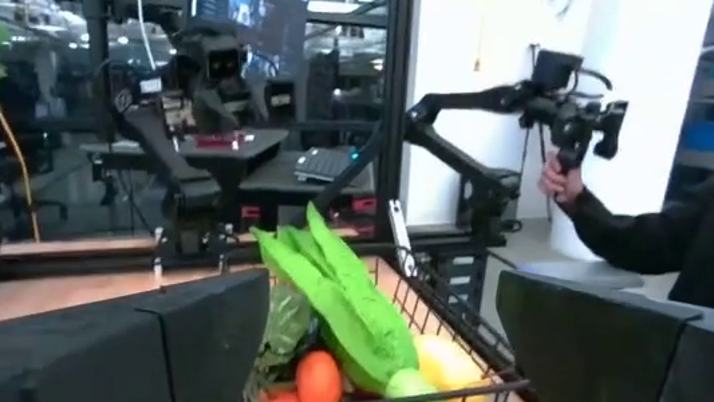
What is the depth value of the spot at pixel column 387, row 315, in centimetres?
34.8

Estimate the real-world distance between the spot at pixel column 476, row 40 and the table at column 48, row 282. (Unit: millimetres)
2193

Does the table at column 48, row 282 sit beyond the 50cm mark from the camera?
Yes.

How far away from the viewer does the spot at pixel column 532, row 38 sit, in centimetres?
236.4

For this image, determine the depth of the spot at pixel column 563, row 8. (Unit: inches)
92.5

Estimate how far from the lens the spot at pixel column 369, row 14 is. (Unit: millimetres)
2854

